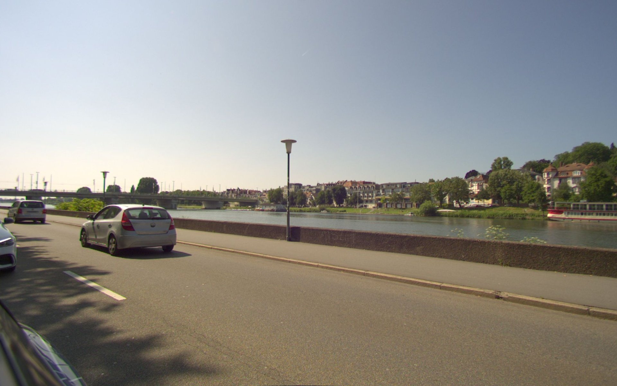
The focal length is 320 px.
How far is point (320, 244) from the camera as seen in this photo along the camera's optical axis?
1170cm

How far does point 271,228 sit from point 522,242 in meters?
8.74

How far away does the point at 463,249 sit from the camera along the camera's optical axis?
8.57 meters

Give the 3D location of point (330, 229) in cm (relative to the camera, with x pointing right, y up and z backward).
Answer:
(98, -135, -1179)

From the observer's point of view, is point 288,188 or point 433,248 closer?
point 433,248

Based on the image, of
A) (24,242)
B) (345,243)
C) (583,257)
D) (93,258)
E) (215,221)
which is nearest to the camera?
(583,257)

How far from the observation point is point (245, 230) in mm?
14528

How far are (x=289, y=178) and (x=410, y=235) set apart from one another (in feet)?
17.3

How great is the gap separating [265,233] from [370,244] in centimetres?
496

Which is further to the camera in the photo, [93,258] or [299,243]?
[299,243]

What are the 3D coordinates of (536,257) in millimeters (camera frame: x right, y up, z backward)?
(5488, -1504, -7553)

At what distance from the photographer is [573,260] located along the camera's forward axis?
7.12 meters

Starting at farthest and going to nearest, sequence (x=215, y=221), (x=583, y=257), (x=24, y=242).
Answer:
(x=215, y=221) → (x=24, y=242) → (x=583, y=257)

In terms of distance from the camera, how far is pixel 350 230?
11.3 metres

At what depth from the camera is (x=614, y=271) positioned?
21.9 ft

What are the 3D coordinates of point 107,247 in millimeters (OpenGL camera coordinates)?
(-5729, -1562, -9341)

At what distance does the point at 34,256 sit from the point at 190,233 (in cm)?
415

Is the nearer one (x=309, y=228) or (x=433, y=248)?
(x=433, y=248)

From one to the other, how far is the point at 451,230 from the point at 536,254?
8.20 feet

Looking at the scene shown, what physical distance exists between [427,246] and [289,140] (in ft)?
20.9

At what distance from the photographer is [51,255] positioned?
908 centimetres

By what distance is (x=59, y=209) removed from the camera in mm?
37713

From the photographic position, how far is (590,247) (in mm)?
6960
